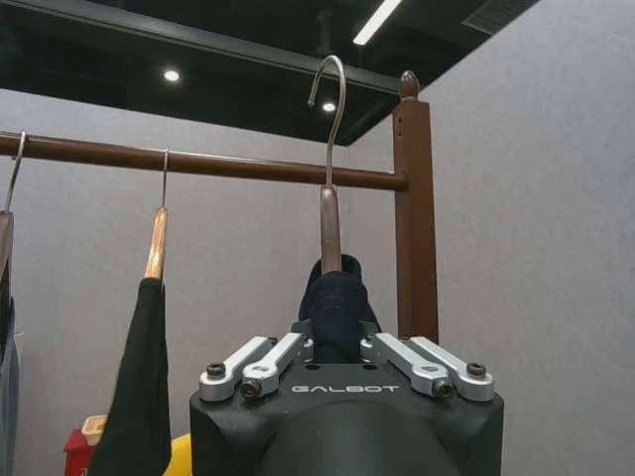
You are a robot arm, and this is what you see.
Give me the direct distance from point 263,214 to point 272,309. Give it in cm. 28.8 cm
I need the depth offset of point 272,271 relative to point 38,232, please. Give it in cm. 23.1 cm
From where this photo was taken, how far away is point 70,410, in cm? 94.0 cm
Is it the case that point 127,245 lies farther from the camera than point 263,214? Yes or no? no
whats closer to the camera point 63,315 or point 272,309 point 63,315
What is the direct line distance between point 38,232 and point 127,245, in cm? 20.3 cm
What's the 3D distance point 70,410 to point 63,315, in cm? 23.0 cm
